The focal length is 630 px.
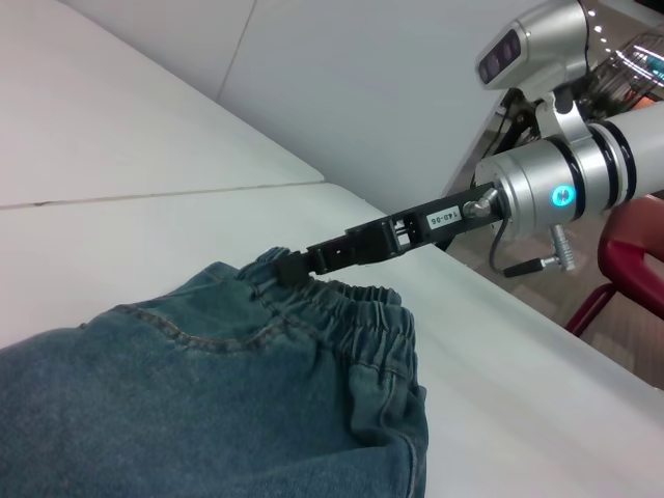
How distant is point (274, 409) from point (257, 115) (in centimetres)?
68.2

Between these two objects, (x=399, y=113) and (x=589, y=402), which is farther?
(x=399, y=113)

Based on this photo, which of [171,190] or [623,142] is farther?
[171,190]

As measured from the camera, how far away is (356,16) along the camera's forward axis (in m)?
0.89

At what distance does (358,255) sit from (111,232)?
19.4 cm

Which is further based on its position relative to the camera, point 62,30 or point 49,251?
point 62,30

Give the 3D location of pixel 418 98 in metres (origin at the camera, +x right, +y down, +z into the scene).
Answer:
(0.128, -0.212, 0.872)

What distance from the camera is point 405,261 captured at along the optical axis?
0.73m

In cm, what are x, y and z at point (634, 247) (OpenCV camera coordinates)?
(74.1, -1.1, 153.1)

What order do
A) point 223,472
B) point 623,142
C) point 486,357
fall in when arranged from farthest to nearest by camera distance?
point 486,357 > point 623,142 > point 223,472

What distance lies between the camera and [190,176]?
0.66m

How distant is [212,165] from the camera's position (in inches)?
28.30

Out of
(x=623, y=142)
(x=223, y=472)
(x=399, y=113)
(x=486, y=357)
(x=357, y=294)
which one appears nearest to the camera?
(x=223, y=472)

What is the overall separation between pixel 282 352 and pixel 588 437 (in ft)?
1.00

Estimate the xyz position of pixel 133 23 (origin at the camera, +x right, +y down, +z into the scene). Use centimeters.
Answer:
(-31.2, -37.3, 103.7)

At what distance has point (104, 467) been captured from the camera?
0.29 metres

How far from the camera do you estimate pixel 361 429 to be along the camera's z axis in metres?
0.39

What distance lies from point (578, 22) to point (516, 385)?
0.32m

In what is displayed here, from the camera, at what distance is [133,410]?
0.33m

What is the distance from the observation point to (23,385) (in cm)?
30.7

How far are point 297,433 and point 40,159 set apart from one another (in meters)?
0.33

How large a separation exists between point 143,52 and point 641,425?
2.913 feet

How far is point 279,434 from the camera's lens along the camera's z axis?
36.1 centimetres
